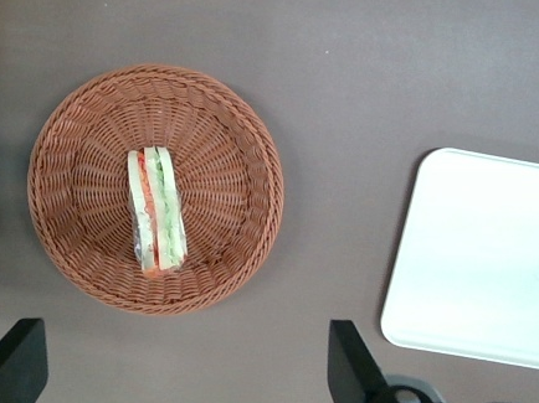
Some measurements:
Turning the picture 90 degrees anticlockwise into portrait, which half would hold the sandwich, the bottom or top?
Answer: bottom
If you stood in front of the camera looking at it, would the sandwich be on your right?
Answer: yes
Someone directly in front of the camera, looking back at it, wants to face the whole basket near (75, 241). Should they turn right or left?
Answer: right
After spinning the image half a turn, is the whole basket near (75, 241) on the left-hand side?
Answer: no
